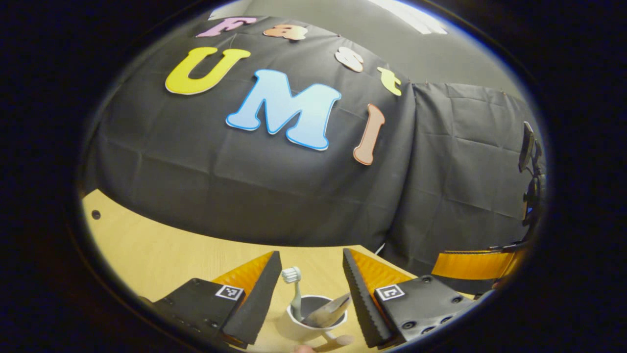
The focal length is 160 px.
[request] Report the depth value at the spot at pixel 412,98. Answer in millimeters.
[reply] 960 mm
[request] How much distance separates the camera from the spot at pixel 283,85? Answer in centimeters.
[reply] 56.0 cm
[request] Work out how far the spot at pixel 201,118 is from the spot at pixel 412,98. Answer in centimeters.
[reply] 147.3 cm
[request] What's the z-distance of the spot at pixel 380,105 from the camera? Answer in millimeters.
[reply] 819 mm
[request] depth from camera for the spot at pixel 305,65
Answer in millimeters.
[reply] 580 mm
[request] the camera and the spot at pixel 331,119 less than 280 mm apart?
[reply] No
